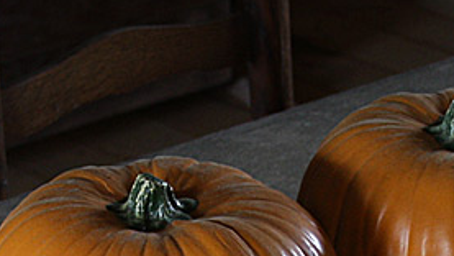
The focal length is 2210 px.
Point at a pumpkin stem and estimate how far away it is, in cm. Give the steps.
Location: (153, 204)
Edges: (107, 205), (197, 204)
Size in the image = √((197 − 107)² + (205 − 204)²) = 90 px
Physical size ≈ 6.8 cm
Depth = focal length × physical size / size in the image = 2210 × 6.8 / 90 = 167.0 cm
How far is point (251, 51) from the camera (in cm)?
259.2
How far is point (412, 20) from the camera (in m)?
5.414
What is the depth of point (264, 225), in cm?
167.5
